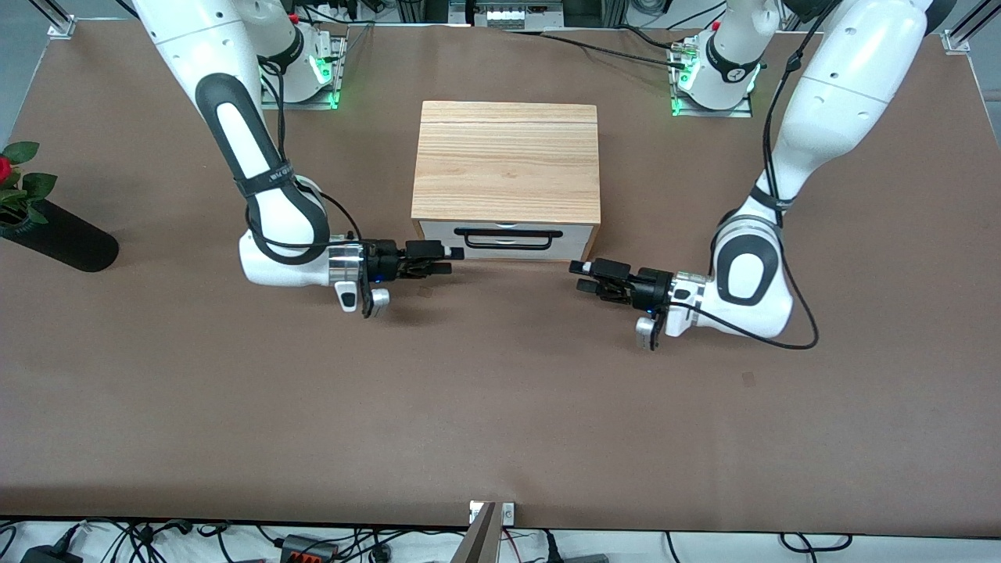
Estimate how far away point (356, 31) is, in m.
1.330
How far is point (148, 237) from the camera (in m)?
1.159
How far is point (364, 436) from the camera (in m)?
1.012
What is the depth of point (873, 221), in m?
1.165
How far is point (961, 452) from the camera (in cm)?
100.1
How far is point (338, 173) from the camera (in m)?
1.206
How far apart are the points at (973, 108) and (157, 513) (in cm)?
204.0
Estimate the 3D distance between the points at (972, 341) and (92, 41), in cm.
221.1
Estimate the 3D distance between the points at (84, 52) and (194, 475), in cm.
113.3
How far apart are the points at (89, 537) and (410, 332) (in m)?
0.709
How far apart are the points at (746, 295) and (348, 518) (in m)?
0.809
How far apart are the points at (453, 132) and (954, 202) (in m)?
1.166
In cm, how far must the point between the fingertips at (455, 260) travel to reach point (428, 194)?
13.3
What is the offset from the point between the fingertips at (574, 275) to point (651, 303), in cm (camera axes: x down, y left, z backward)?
4.8, -11.8, 7.7
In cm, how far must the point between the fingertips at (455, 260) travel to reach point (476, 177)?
16.2
